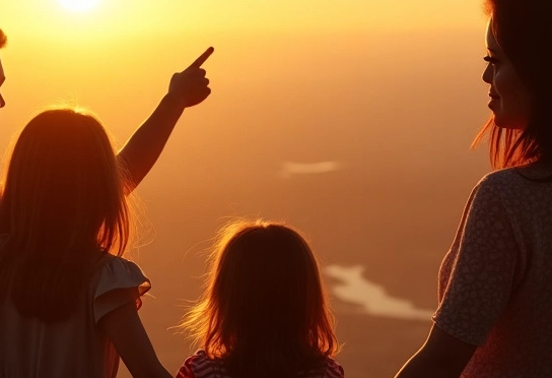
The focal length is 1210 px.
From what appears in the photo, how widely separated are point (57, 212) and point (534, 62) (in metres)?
0.91

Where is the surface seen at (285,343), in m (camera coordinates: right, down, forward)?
(0.02, 0.30, 2.41)

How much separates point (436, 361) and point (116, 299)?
1.90 ft

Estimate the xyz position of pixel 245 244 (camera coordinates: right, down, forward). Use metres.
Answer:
(-0.06, 0.11, 2.42)

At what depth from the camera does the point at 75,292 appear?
7.09ft

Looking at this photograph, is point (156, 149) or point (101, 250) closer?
point (101, 250)

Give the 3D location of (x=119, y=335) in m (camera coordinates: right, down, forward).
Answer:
(-0.28, 0.26, 2.16)

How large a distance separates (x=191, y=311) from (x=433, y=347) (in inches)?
22.3

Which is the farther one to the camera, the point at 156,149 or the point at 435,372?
the point at 156,149

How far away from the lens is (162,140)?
8.96ft

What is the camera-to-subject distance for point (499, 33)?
2.28m

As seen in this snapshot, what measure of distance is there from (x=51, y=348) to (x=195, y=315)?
1.24 feet

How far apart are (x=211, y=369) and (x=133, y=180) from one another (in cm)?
44

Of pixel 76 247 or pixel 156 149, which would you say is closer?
pixel 76 247

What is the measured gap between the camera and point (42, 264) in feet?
7.12

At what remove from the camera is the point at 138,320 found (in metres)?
2.15

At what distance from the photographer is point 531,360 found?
226cm

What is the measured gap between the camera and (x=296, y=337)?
242 cm

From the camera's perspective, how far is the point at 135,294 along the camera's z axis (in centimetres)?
219

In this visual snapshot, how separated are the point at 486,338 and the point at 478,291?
0.41ft

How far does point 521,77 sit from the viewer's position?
2.27 meters
